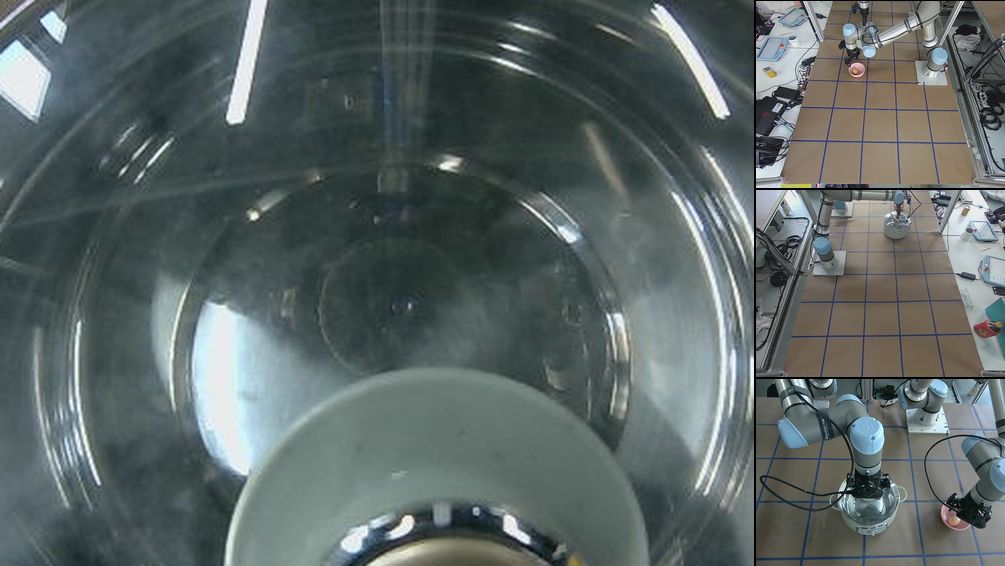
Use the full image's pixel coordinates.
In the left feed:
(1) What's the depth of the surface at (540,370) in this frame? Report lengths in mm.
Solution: 285 millimetres from the camera.
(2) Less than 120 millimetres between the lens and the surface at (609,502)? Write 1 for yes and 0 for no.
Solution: 0
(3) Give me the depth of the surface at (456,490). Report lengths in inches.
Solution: Approximately 6 inches.
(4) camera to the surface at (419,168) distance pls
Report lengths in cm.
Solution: Somewhere near 27 centimetres.
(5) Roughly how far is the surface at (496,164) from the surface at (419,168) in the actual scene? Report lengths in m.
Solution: Approximately 0.02 metres.
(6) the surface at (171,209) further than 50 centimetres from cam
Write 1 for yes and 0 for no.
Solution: 0
